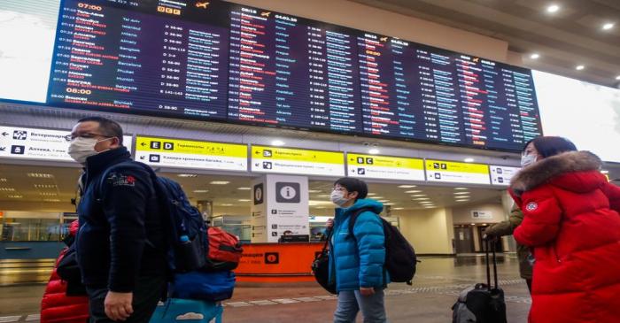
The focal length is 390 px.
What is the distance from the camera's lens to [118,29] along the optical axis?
22.7ft

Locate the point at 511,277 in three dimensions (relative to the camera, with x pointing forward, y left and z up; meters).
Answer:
(8.70, -4.44, -2.55)

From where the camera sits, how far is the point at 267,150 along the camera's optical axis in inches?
335

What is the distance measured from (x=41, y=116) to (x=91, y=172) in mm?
6433

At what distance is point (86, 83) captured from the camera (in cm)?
650

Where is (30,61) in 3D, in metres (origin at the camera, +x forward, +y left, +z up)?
(6.49, 4.59, 1.64)

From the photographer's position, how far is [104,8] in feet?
22.9

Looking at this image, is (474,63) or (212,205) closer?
(474,63)

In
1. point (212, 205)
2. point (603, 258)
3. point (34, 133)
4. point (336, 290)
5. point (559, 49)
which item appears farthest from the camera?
point (212, 205)

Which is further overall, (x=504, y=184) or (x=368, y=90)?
(x=504, y=184)

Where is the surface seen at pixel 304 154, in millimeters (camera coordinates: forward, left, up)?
(8797, 128, 158)

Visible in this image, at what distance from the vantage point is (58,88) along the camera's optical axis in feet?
20.8

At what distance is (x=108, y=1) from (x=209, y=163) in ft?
11.1

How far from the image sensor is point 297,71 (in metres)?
8.23

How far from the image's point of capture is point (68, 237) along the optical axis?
94.8 inches

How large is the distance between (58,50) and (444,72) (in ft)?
26.9

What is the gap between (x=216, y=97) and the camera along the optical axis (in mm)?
7387

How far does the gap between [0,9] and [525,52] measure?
14222 millimetres

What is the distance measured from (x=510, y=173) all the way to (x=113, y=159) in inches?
452

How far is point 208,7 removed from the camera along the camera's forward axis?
776 cm

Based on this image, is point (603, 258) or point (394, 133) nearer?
point (603, 258)

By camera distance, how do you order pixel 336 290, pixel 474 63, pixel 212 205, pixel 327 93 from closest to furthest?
1. pixel 336 290
2. pixel 327 93
3. pixel 474 63
4. pixel 212 205

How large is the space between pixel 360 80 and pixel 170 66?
4.01 meters
